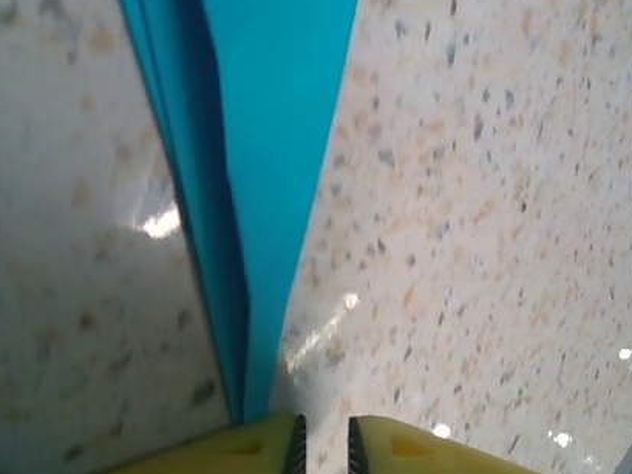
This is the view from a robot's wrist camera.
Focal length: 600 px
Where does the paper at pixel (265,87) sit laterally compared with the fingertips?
left: 0.8 centimeters
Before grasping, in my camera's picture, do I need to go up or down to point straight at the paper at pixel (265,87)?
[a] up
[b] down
[a]
